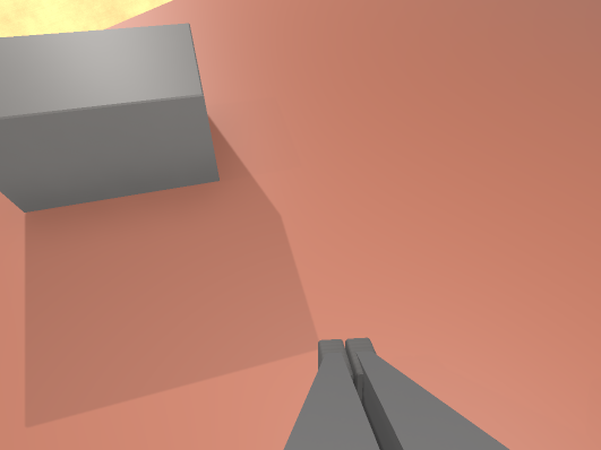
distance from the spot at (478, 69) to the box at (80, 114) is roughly 37.2 centimeters
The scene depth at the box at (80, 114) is 15.7 centimeters.
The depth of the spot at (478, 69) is 34.5 centimeters.
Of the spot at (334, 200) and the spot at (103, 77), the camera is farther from the spot at (334, 200).
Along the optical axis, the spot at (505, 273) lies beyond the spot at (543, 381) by 3.4 centimeters.
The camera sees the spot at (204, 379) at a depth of 16.1 centimeters.
